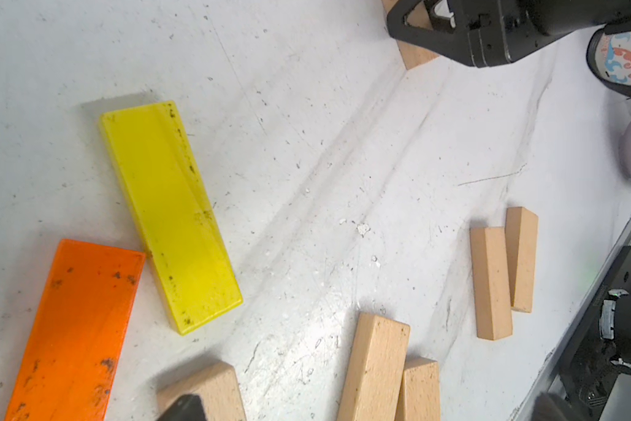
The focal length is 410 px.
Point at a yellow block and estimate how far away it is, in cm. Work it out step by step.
Pixel: (145, 134)
Opposite edges: (135, 107), (210, 320)
Size in the image = √((210 − 135)² + (320 − 107)²) = 226 px
Physical size ≈ 8.8 cm
Depth = focal length × physical size / size in the image = 410 × 8.8 / 226 = 16.0 cm
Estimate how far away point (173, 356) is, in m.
0.18
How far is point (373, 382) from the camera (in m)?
0.22
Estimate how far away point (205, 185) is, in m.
0.19
